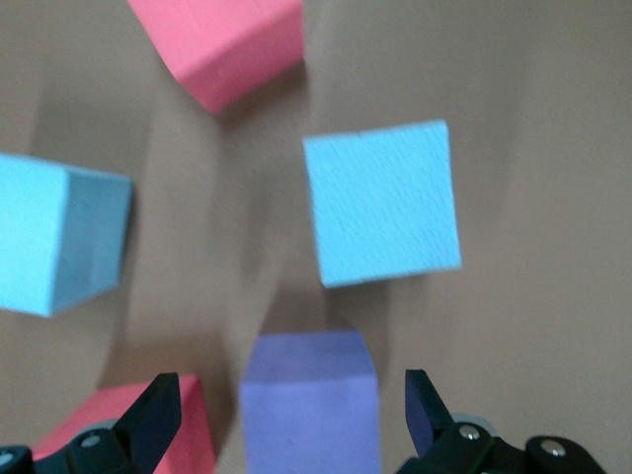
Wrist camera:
<question>If this photo were flipped upside down, would the light blue block at (382, 199) appear below the red block at (222, 48)? Answer in JSON.</question>
<answer>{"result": "no"}</answer>
<question>To slide the light blue block at (382, 199) until it touches the red block at (222, 48), which way, right or left, must the light blue block at (382, 199) be pushed as seen in the image? Answer in JSON.</question>
<answer>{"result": "left"}</answer>
<question>If I crop a thin strip at a time from the right side, which of the light blue block at (382, 199) or the red block at (222, 48) stays in the picture longer? Answer in JSON.</question>
<answer>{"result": "the red block"}</answer>
